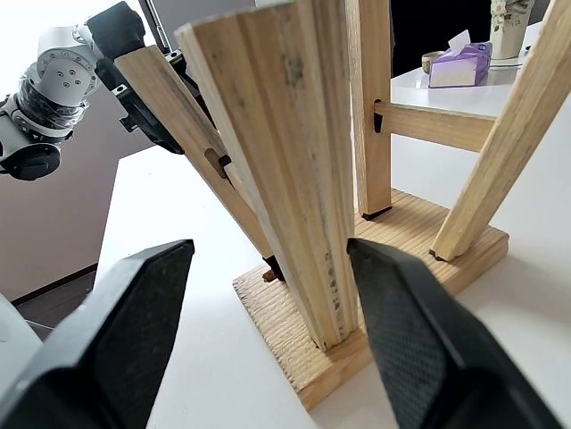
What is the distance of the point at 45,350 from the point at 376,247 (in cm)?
8.6

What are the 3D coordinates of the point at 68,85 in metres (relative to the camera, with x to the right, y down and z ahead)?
(-0.234, -0.159, 0.295)

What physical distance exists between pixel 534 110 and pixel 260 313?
22.0cm

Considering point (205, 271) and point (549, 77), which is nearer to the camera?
point (549, 77)

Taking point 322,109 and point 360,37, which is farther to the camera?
point 360,37

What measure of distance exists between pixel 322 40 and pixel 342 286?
0.12m

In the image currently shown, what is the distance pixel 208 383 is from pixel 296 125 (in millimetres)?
221

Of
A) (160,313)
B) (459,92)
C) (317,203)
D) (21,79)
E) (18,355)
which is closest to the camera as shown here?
(160,313)

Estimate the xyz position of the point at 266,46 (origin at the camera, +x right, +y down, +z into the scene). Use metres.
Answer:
(-0.004, -0.052, 0.077)

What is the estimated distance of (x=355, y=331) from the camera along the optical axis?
199 mm

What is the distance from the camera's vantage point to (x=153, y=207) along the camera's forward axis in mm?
519

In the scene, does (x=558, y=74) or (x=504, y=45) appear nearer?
(x=558, y=74)

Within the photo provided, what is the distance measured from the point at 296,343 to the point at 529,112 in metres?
0.20

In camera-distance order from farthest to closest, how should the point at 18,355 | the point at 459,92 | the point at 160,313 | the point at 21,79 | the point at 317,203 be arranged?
1. the point at 459,92
2. the point at 21,79
3. the point at 18,355
4. the point at 317,203
5. the point at 160,313

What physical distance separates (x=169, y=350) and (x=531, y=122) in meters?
0.20

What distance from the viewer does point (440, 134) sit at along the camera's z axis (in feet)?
0.65

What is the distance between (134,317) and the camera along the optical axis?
65mm

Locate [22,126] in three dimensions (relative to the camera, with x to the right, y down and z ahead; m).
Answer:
(-0.306, -0.123, 0.316)

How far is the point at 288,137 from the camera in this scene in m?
0.09

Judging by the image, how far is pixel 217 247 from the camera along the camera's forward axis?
14.68 inches

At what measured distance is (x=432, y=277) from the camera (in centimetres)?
6.7

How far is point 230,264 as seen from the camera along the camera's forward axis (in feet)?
1.10

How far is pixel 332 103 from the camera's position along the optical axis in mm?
95
